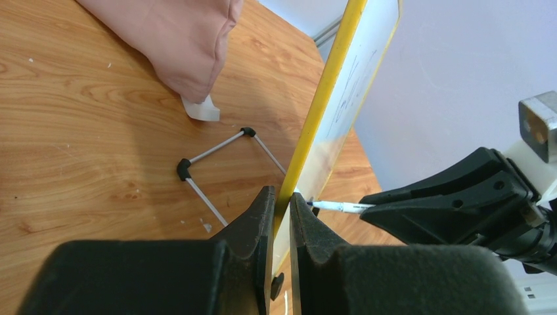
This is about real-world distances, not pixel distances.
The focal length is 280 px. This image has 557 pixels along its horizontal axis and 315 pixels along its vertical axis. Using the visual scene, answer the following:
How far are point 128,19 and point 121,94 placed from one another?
8.0 cm

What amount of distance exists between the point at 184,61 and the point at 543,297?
1.981 feet

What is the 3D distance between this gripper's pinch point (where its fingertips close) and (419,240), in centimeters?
17.7

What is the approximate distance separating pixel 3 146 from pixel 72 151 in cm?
4.0

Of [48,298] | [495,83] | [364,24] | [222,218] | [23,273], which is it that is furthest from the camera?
[495,83]

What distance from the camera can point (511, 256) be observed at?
0.820 ft

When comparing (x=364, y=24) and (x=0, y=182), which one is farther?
(x=0, y=182)

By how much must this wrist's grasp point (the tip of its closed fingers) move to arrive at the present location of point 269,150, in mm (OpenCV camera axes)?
(-21, -34, 295)

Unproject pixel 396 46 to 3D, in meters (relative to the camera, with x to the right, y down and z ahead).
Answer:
(0.334, -0.338, 0.833)

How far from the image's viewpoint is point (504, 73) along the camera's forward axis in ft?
2.298

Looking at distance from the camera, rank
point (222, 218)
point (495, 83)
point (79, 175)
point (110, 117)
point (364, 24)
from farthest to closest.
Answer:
1. point (495, 83)
2. point (222, 218)
3. point (110, 117)
4. point (79, 175)
5. point (364, 24)

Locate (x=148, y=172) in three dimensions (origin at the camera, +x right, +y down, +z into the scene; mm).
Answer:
(-128, 12, 268)

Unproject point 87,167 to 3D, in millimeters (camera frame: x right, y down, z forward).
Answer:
(-160, 6, 228)

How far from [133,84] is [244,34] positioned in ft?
1.012

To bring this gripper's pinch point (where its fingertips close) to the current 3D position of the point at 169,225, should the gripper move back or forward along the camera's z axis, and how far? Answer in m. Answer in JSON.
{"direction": "forward", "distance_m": 0.114}

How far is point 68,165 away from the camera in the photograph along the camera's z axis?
218 millimetres

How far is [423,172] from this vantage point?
2.624ft

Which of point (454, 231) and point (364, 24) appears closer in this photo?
point (364, 24)

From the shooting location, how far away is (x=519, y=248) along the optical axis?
0.787ft

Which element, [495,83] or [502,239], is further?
[495,83]

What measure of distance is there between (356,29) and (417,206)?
186mm

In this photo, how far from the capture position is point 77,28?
0.901 feet

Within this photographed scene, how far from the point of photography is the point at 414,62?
0.808 metres

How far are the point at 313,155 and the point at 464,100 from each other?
2.558ft

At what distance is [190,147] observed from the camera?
12.65 inches

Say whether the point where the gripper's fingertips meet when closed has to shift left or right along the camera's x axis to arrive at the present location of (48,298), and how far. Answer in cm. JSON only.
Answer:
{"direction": "left", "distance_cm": 2.5}

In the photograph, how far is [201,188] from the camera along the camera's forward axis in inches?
12.21
